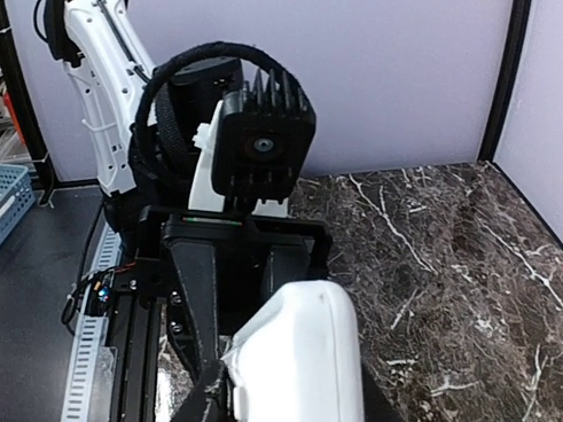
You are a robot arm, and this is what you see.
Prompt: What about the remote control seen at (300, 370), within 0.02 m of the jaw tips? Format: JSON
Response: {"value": false}

